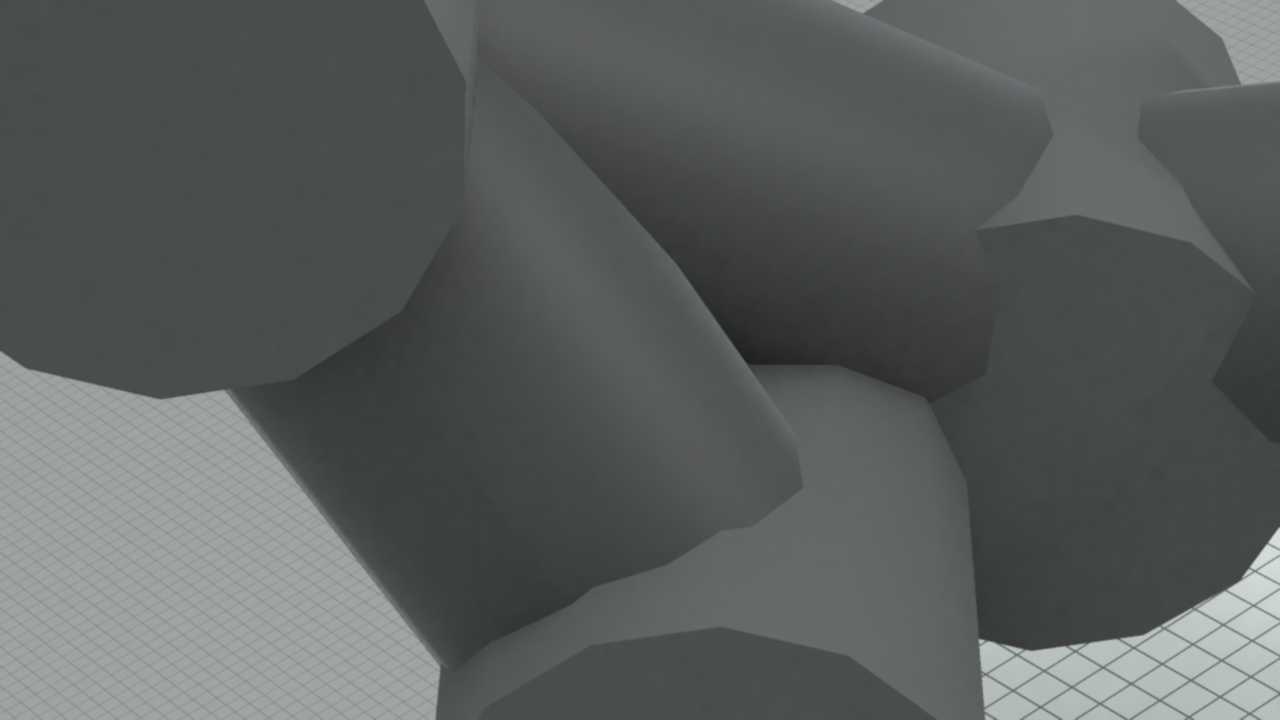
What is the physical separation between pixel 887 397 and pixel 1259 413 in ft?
0.25

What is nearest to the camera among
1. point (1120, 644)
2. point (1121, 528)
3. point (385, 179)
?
point (385, 179)

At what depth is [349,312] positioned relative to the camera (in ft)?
2.37

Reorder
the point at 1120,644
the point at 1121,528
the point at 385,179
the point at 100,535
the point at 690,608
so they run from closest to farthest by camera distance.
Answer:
the point at 385,179
the point at 690,608
the point at 1121,528
the point at 1120,644
the point at 100,535

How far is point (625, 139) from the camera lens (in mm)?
773

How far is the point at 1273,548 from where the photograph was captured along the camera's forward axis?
1.03 meters

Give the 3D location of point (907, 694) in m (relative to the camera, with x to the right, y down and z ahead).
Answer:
(0.047, 0.059, 0.764)

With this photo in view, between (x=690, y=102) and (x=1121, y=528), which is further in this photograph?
(x=1121, y=528)

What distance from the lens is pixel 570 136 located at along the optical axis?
0.77 m

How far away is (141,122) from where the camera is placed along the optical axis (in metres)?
0.70

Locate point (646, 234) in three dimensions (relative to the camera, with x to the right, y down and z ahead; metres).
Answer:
(0.001, -0.023, 0.785)

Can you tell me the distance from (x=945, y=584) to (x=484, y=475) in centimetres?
10.1

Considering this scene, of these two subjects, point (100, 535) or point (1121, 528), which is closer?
point (1121, 528)

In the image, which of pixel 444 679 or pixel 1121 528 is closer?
pixel 444 679

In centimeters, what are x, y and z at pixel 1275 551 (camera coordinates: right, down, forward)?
(15.1, 4.5, 102.7)

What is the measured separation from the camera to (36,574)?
7.695 feet

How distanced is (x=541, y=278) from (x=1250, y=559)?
196 millimetres

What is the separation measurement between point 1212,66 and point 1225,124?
6.3cm

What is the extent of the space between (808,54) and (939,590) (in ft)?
0.34

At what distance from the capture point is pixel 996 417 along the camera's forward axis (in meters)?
0.86

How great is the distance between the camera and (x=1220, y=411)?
85.9 centimetres

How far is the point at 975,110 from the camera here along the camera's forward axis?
0.84 m

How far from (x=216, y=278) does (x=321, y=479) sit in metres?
0.07
